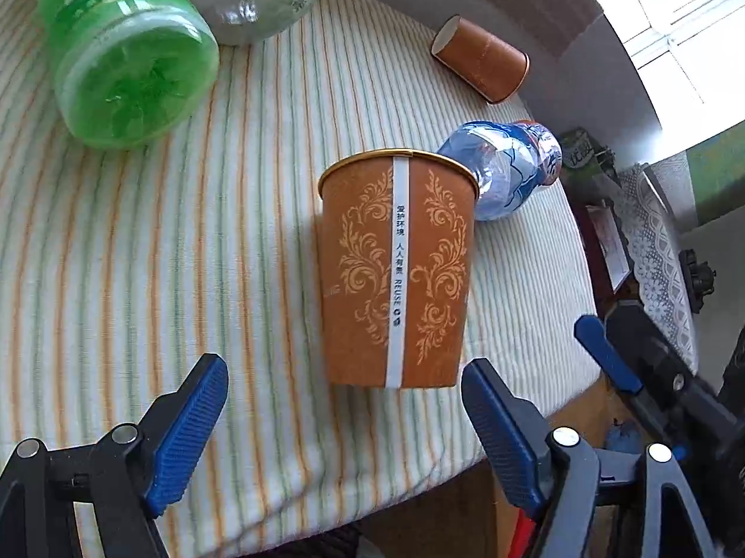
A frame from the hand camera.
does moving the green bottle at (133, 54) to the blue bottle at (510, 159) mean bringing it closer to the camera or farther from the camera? farther
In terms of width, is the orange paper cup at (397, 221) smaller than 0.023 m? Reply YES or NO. NO
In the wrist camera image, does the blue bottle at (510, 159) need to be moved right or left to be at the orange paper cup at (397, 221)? left
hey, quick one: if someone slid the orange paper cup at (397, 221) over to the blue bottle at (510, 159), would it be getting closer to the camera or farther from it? farther
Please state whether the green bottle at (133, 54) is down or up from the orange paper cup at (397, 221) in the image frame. up
